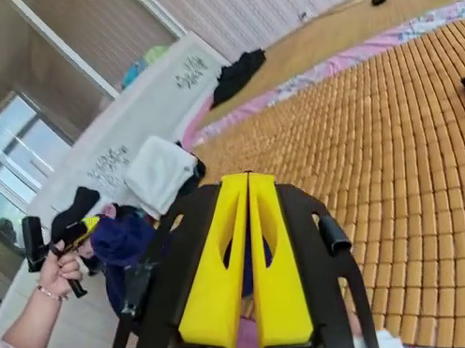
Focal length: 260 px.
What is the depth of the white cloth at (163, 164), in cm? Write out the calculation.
Actual size: about 26.9 cm
Edges: (139, 200), (177, 145)
Size in pixels = sqrt((177 - 139)^2 + (200 - 145)^2) = 67 px
Depth = focal length * actual size / size in pixels = 260 * 26.9 / 67 = 104.4 cm
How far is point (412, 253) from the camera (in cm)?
31.7
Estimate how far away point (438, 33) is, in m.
0.579
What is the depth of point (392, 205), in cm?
39.3
